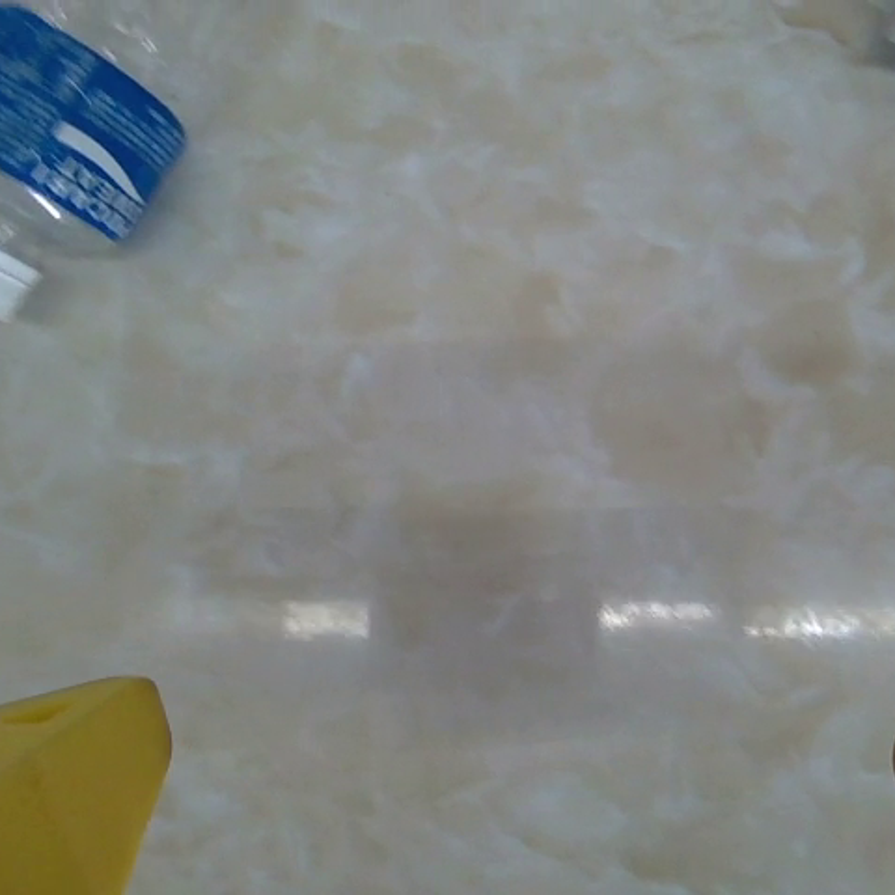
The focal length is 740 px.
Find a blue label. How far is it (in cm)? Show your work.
Pixel: (36, 101)
Edges: (21, 181), (99, 54)
Span in pixels = √((99 − 21)² + (181 − 54)²) = 149 px
True span ≈ 4.6 cm
Distance = focal length × true span / span in pixels = 740 × 4.6 / 149 = 22.8 cm
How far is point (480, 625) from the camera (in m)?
0.270
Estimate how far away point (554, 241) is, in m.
0.287
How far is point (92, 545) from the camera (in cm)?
26.5
